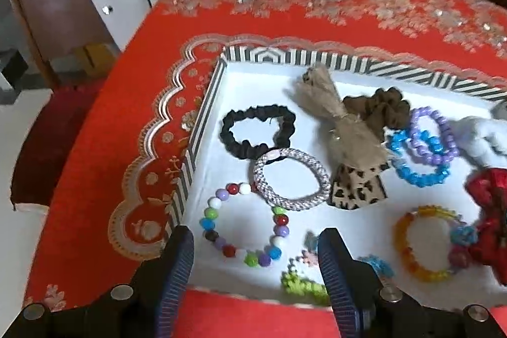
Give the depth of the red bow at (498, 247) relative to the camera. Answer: 19.7 centimeters
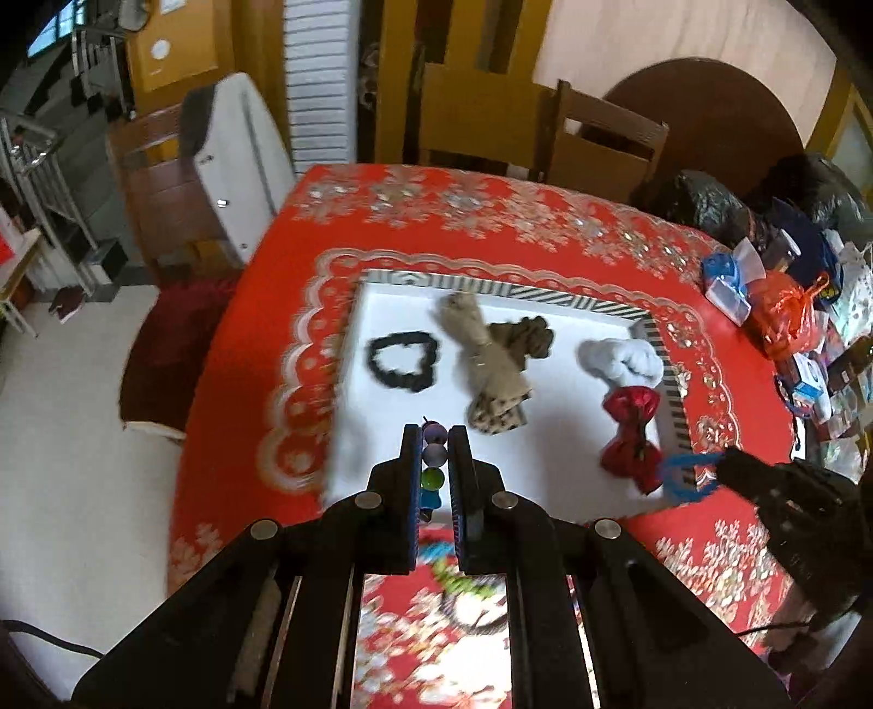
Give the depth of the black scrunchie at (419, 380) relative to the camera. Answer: 29.4 centimeters
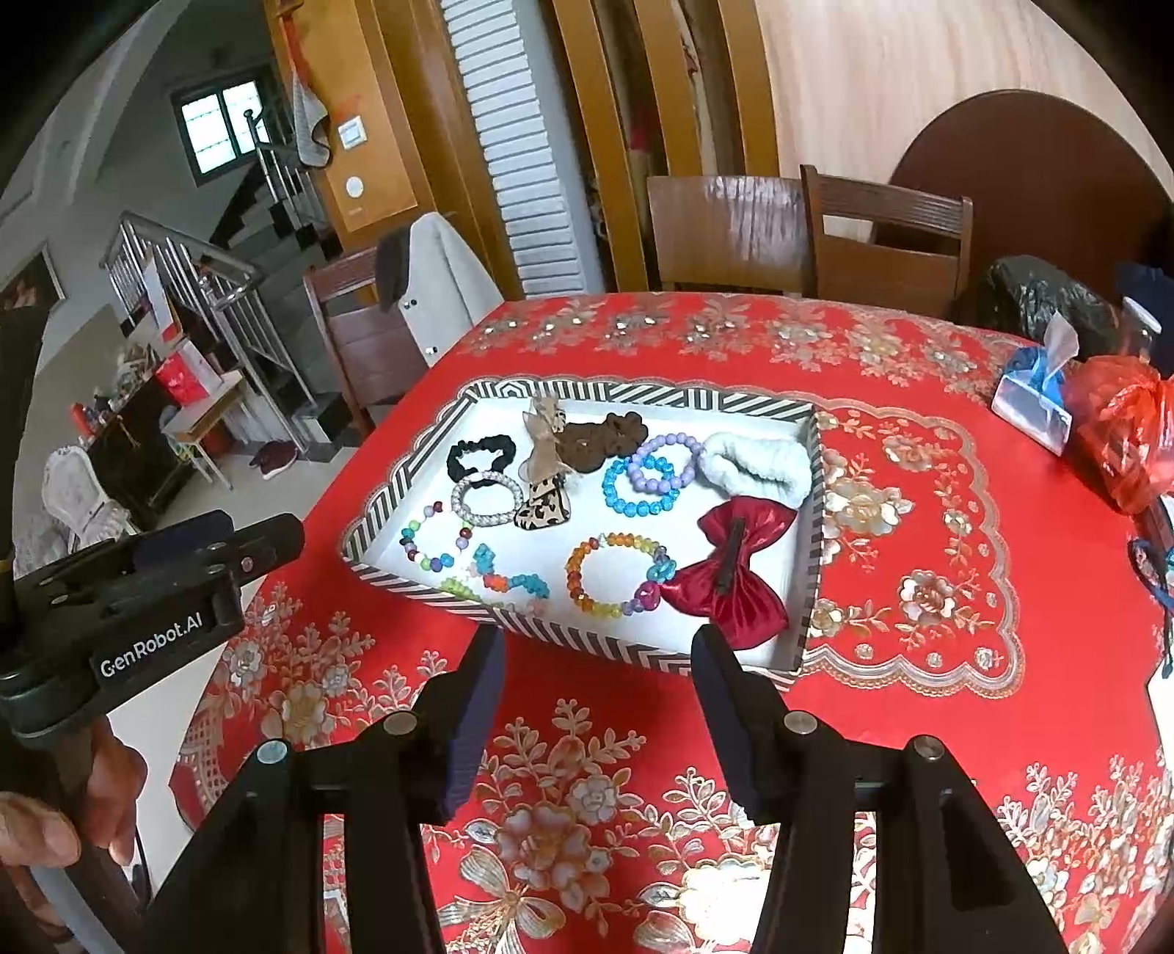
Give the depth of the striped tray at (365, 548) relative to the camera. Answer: 33.8 centimeters
